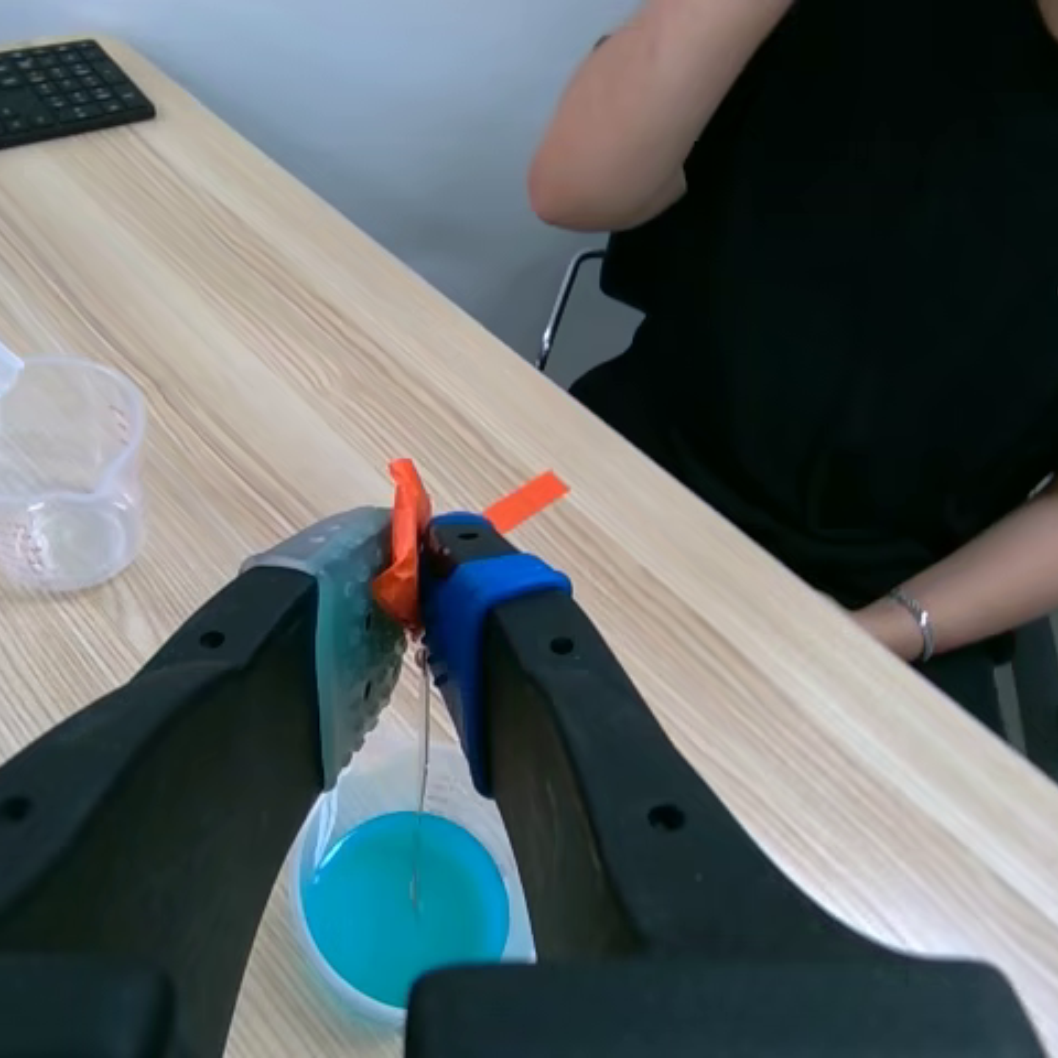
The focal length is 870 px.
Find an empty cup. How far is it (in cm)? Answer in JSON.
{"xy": [36, 466], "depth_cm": 45.0}
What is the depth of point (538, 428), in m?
0.563
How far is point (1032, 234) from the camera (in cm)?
54.2
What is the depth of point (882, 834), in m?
0.422
